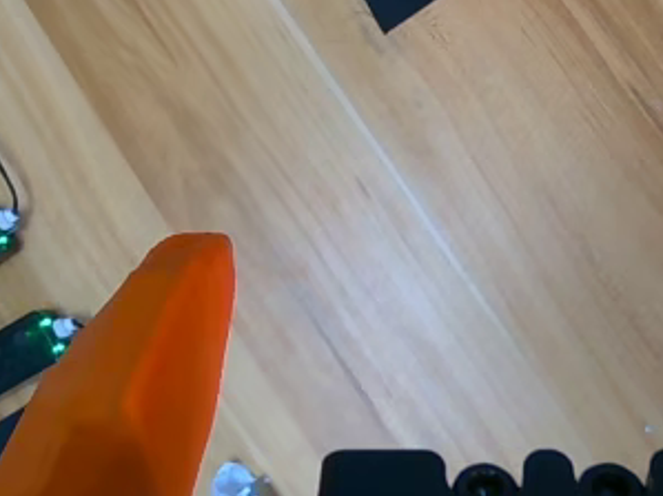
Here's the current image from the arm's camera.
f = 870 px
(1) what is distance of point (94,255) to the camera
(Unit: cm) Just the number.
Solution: 38.0
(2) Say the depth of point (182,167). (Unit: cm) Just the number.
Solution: 37.2
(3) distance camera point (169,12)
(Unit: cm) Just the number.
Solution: 37.4
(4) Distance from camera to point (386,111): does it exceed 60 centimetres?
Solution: no
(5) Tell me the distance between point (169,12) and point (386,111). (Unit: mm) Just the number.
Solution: 103
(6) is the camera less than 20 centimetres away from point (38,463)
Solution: yes
